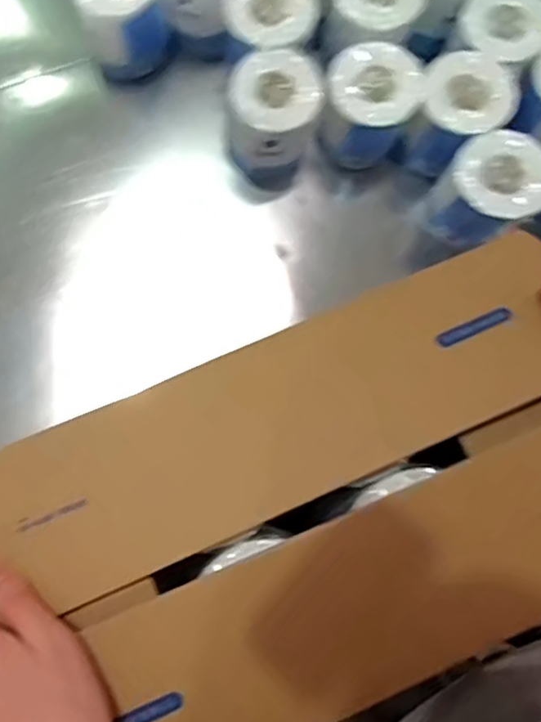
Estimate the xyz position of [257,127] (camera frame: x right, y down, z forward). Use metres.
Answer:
(-0.015, -0.248, 0.672)

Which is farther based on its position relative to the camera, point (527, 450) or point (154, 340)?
point (154, 340)

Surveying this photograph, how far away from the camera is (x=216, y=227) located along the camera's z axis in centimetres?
80.1

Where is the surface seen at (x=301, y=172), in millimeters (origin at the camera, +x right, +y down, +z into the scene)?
(35, -228, 776)

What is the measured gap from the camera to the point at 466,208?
667 mm

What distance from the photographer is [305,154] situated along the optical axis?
77.3cm

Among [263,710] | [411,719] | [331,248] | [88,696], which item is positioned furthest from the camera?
[331,248]

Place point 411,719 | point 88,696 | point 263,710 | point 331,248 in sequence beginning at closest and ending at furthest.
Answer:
1. point 88,696
2. point 263,710
3. point 411,719
4. point 331,248

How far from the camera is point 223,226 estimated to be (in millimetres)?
801

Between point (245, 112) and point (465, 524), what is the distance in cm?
48.3

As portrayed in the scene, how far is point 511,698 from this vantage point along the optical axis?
44.7cm

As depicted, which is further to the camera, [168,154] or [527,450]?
[168,154]

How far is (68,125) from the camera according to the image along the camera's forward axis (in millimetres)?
771

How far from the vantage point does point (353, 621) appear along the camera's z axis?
0.38 metres

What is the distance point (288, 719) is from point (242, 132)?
0.56 meters

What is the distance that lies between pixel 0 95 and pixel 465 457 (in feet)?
2.24

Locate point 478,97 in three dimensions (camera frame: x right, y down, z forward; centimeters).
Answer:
(21.5, -27.6, 69.0)

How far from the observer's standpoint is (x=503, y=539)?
0.38 m

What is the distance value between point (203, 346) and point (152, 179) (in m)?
0.22

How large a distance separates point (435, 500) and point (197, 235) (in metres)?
0.52

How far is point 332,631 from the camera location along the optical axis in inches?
14.87

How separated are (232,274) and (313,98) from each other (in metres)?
0.23

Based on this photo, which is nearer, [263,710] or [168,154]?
[263,710]
